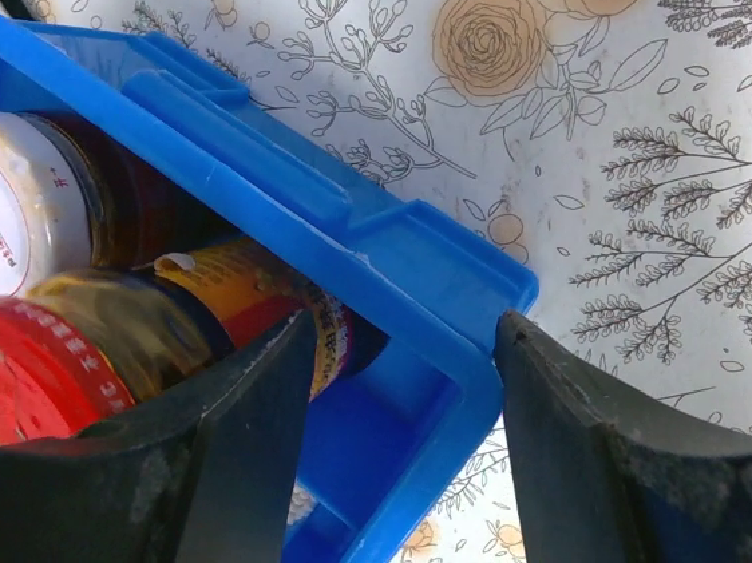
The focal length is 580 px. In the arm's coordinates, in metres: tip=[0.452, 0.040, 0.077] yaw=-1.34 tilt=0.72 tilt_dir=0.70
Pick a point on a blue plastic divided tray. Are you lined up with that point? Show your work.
Blue plastic divided tray: at (398, 423)
Going straight down, the gripper lands at: (402, 319)
Offset right in the image ≈ -0.028 m
Offset up in the image ≈ -0.070 m
Image right, in the arm's axes = (cos(yaw), sin(yaw)) = (cos(-1.34), sin(-1.34)) = (0.229, -0.973)
Image up, in the arm's axes = (-sin(yaw), cos(yaw)) = (0.973, 0.229)
Move = offset right × image right + offset up × image up = -0.028 × (0.229, -0.973) + (-0.070) × (0.973, 0.229) = (-0.075, 0.011) m
New position = tip + move = (0.452, 0.040) + (-0.075, 0.011) = (0.377, 0.051) m
Length of the move = √((-0.075)² + 0.011²) = 0.076 m
Lined up (within 0.02 m)? 0.076 ≥ 0.02, so no
